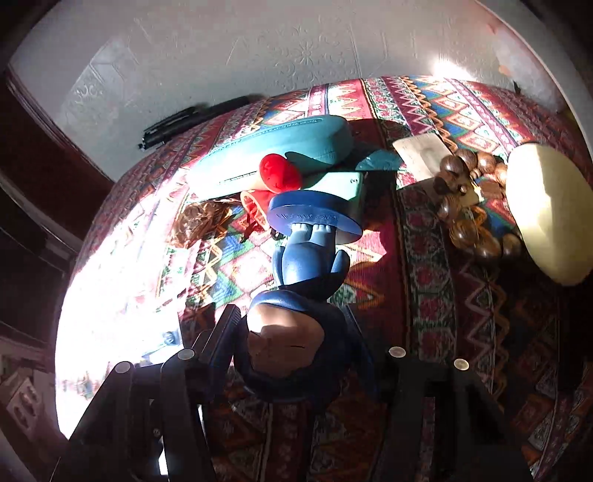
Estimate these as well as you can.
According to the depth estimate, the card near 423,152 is 14.7 cm from the camera.
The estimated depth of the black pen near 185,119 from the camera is 39.3 cm.
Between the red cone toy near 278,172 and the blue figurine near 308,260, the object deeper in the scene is the red cone toy.
